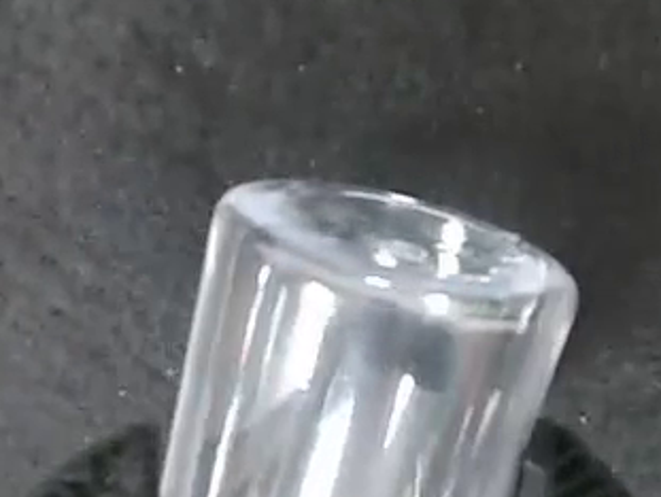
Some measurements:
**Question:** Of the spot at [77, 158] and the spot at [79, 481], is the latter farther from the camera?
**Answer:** no

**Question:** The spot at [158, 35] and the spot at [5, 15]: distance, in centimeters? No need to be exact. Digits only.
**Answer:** 2

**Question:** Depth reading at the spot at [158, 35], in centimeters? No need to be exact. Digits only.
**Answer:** 14

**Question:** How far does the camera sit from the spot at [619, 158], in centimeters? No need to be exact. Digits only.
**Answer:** 13

